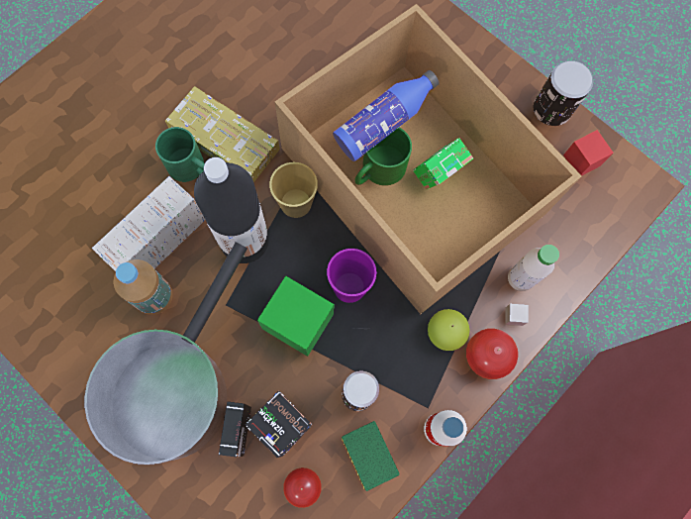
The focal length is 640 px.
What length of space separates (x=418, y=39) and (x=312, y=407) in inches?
26.26

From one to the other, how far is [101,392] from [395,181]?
2.028ft

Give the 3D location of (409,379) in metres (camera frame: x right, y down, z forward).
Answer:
(0.108, 0.204, 1.090)

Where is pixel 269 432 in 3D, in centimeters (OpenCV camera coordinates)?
(-11.1, 25.3, 93.8)

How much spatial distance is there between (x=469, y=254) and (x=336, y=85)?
0.377 metres

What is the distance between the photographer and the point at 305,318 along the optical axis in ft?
3.380

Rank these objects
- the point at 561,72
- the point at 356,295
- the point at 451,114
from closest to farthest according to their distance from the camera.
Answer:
the point at 356,295 → the point at 561,72 → the point at 451,114

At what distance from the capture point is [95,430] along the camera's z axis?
953 mm

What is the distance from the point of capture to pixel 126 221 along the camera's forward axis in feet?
3.440

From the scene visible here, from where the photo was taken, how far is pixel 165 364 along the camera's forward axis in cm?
108.4

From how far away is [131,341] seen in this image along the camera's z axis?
1006 mm

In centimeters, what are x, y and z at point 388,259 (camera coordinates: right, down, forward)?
(7.1, 0.1, 107.1)

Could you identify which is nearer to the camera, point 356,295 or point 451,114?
point 356,295

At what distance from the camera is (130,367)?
3.547ft

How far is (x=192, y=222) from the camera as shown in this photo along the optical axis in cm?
112.4

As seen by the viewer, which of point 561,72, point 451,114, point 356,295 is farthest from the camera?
point 451,114

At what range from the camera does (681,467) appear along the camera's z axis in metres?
1.018

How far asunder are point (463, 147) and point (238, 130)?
40.6 cm

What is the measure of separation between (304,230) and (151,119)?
1.202ft

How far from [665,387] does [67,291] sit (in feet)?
3.892

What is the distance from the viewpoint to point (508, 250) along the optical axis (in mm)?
1162

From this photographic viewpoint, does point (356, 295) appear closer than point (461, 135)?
Yes
